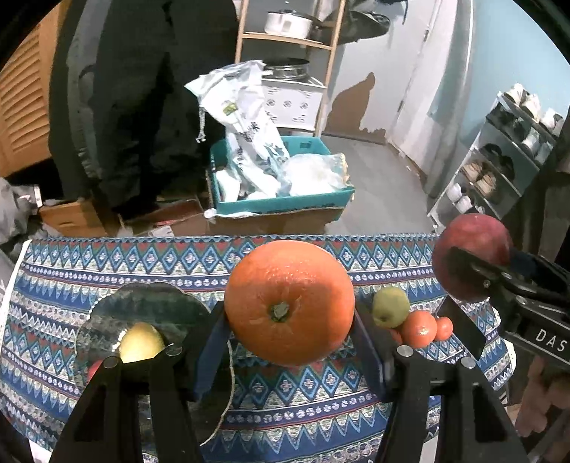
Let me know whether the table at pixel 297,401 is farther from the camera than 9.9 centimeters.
Yes.
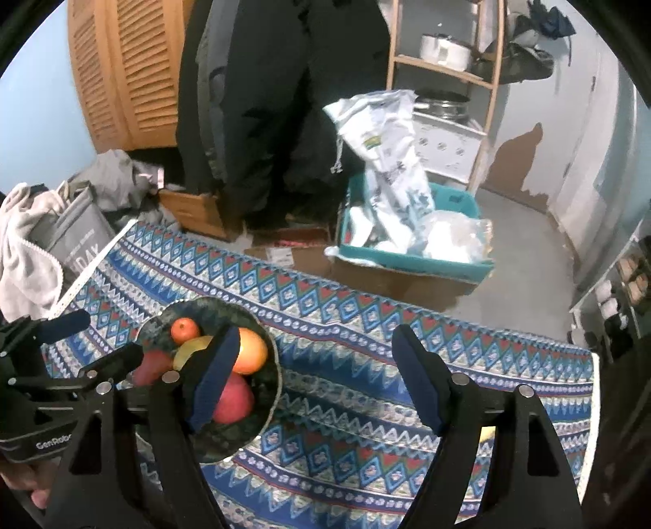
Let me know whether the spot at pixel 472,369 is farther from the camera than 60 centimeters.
No.
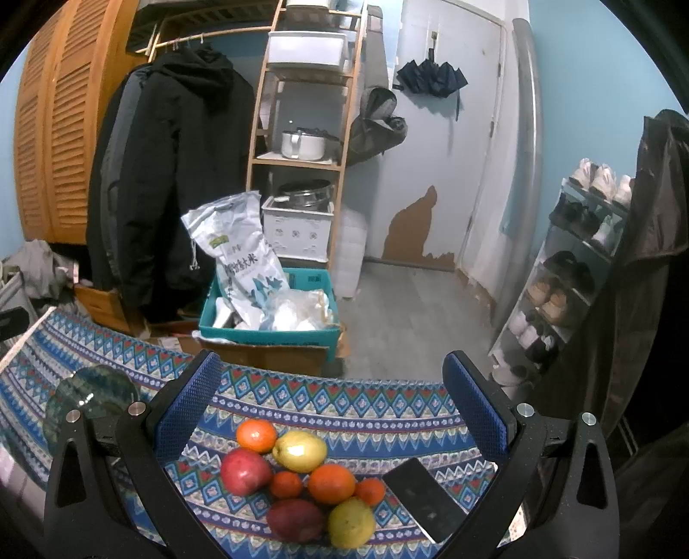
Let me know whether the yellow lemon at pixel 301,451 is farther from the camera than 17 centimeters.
Yes.
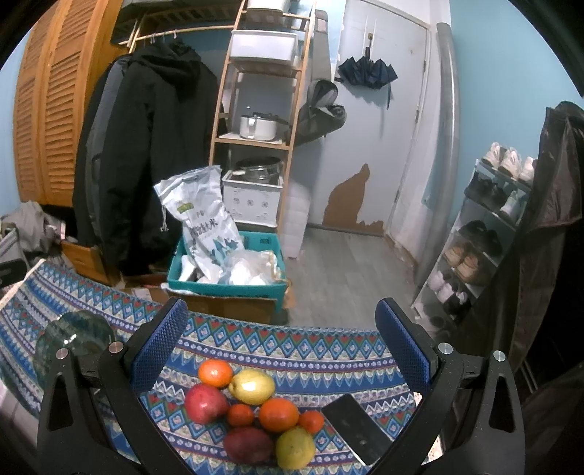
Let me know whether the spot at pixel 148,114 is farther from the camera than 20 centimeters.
Yes.
